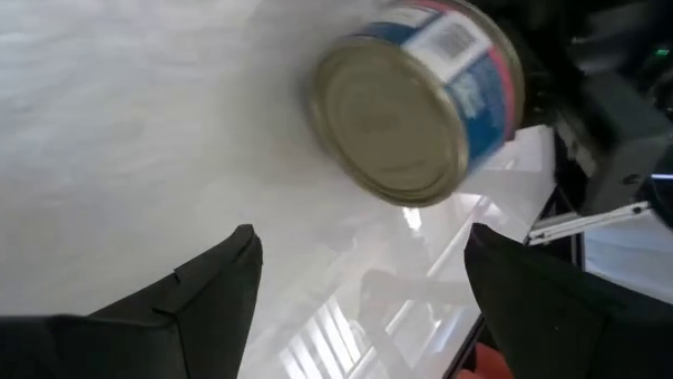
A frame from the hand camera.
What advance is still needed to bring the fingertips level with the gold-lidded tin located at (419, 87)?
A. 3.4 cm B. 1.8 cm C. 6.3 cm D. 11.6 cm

A

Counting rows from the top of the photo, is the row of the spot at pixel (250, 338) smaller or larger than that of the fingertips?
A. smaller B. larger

B

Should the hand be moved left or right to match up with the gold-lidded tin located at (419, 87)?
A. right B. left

A

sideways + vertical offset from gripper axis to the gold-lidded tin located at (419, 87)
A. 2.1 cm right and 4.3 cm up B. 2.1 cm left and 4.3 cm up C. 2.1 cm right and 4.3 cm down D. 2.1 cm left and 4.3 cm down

A

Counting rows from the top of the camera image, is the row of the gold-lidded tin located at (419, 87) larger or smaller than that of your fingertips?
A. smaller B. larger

A

